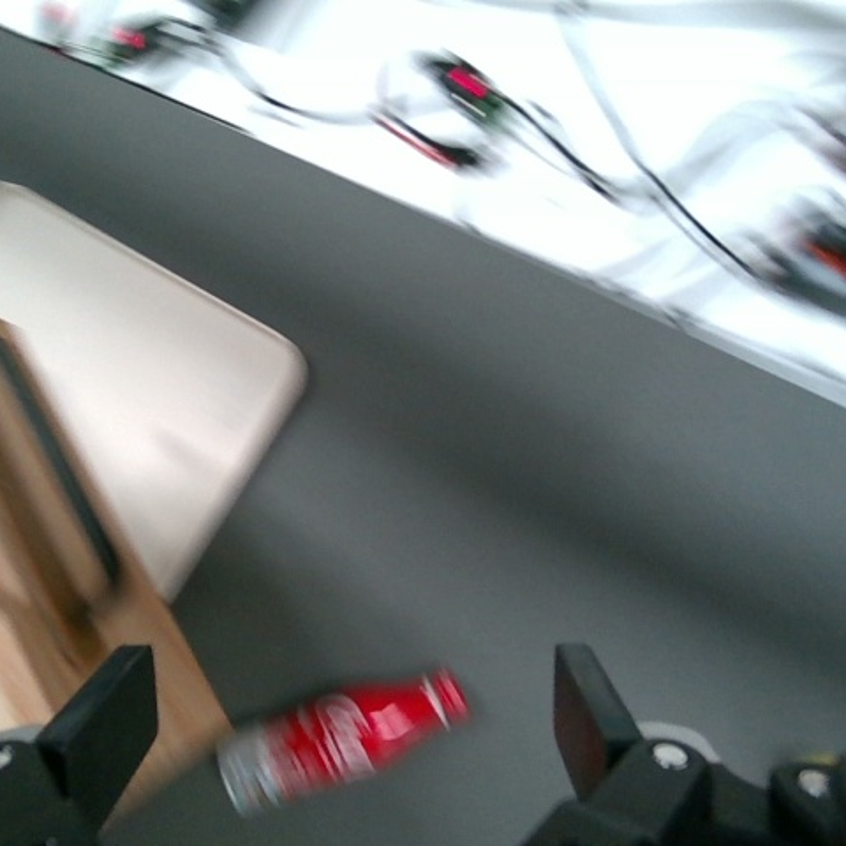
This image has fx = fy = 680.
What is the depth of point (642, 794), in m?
0.088
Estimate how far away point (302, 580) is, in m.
0.567
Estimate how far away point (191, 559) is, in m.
0.582
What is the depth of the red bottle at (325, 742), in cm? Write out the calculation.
Real size: about 19.7 cm
Opposite edges: (222, 777), (464, 696)
Size in pixels = sqrt((464 - 222)^2 + (777 - 696)^2) = 255 px
Depth = focal length * real size / size in pixels = 680 * 19.7 / 255 = 52.5 cm
